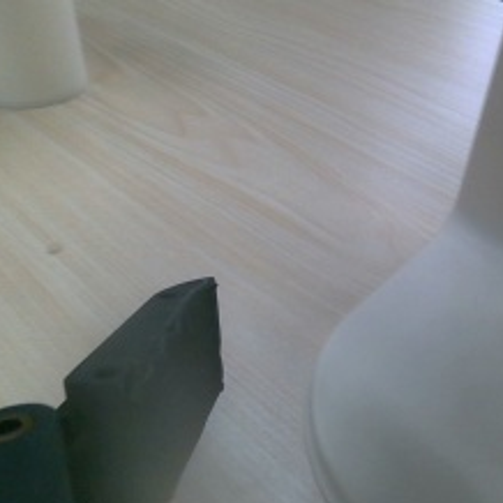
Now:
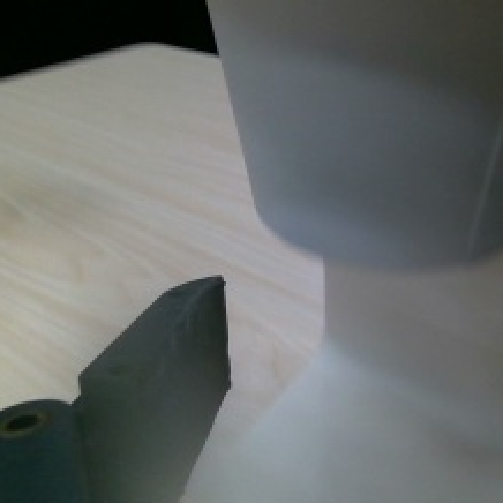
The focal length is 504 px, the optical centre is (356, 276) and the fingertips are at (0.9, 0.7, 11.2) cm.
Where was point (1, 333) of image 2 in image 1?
[109, 173]
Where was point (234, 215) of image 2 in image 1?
[341, 96]
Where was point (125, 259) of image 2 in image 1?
[229, 122]
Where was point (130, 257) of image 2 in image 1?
[234, 120]
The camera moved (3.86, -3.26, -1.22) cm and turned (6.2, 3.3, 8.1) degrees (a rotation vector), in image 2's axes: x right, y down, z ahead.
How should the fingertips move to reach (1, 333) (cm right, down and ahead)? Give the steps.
Same point in image 1: (109, 173)
Lens distortion: small
With the camera's turn undone = (109, 173) rotated by (-6.2, -3.3, -8.1) degrees = (67, 265)
Parallax in y = 265 - 333 = -68 px
Pixels from centre = 265 - 276 = -11 px
Depth = (focal length * move down - pixels from centre * move ahead) / parallax = (504 * (-3.26) - (-11) * (-1.22)) / (-68) = (-1643.04 - 13.42) / (-68) = -1656.46 / (-68) = 24.4 cm
Right of the camera: about -17.5 cm
Down from the camera: about 2.8 cm
Offset = (right, down, depth) - fingertips = (-17.5, 2.8, 24.4) - (0.9, 0.7, 11.2) = (-18.4, 2.1, 13.2) cm
Between the fingers? no
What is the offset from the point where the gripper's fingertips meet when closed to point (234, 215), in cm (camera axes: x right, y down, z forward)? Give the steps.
Same point in image 1: (341, 96)
Lens distortion: small
With the camera's turn undone = (341, 96) rotated by (-6.2, -3.3, -8.1) degrees = (292, 160)
Parallax in x = 292 - 234 = 58 px
Pixels from centre = 292 - 356 = -64 px
Depth = (focal length * move right - pixels from centre * move ahead) / parallax = (504 * 3.86 - (-64) * (-1.22)) / 58 = (1945.44 - 78.08) / 58 = 1867.36 / 58 = 32.2 cm
Right of the camera = (x - centre x) * depth / focal length = (234 - 356) * 32.2 / 504 = -7.8 cm
Down from the camera = (y - centre y) * depth / focal length = (215 - 276) * 32.2 / 504 = -3.9 cm
Offset = (right, down, depth) - fingertips = (-7.8, -3.9, 32.2) - (0.9, 0.7, 11.2) = (-8.7, -4.6, 21.0) cm
Between the fingers? no
